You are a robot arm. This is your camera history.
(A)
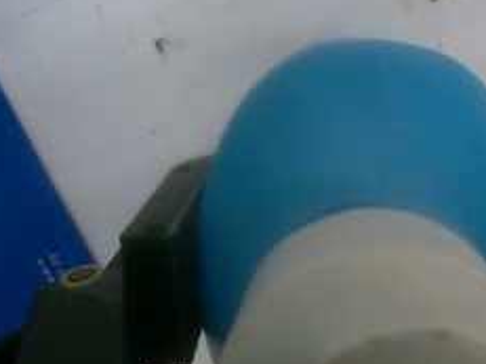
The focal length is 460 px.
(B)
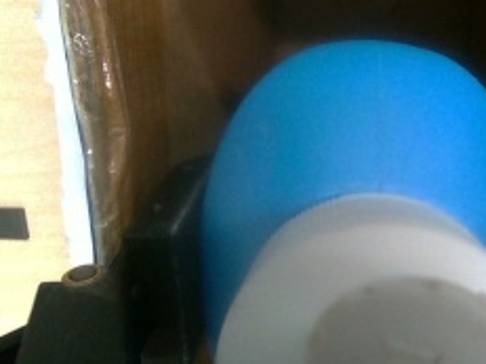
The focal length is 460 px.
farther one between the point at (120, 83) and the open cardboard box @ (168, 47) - The open cardboard box @ (168, 47)
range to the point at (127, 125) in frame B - 7 cm
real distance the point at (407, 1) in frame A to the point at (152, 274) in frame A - 18 cm
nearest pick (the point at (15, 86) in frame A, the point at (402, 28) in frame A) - The point at (402, 28) in frame A
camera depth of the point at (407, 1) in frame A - 20 cm
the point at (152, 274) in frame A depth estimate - 8 cm
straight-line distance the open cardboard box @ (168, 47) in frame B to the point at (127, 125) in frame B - 3 cm
